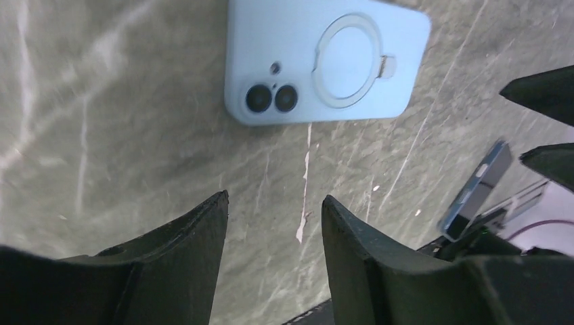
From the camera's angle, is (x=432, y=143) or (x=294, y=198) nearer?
(x=294, y=198)

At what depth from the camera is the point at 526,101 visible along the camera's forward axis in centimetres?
19.8

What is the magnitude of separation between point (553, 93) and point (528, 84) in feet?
0.05

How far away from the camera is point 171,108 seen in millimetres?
149

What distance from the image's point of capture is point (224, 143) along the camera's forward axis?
0.569 ft

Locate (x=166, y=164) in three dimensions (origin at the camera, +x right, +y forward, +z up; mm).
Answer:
(-66, 160, 0)

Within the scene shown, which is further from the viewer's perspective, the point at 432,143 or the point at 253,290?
the point at 432,143

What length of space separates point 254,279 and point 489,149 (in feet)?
1.14

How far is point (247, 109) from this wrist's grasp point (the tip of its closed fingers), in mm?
50

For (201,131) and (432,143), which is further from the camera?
(432,143)

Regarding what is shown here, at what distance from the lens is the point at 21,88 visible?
0.378ft

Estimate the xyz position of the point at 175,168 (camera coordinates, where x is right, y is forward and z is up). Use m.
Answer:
(-0.062, 0.164, -0.003)

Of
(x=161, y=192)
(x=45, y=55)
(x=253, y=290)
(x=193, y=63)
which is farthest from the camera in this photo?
(x=253, y=290)

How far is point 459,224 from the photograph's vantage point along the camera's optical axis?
1.339 feet

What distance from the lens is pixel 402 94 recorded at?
223 mm

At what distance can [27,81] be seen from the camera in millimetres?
115

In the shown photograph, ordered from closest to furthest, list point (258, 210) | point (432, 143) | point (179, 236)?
point (179, 236) < point (258, 210) < point (432, 143)

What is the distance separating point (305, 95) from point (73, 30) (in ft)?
0.37

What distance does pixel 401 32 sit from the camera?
19.5 centimetres

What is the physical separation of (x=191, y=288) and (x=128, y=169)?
8.5 centimetres

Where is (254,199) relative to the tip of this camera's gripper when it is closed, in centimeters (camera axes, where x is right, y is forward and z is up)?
(-1.6, 5.5, -0.7)

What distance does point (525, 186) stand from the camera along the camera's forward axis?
546 millimetres

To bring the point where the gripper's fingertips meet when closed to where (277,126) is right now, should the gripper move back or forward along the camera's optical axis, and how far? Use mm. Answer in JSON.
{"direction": "forward", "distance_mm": 39}

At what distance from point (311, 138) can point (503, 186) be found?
0.44 metres

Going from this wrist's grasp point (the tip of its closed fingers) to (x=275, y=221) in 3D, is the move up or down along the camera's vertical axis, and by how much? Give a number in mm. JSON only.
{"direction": "down", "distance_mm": 26}

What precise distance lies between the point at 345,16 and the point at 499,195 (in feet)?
1.56

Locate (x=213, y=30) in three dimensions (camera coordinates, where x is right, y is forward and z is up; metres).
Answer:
(-0.036, 0.144, 0.066)
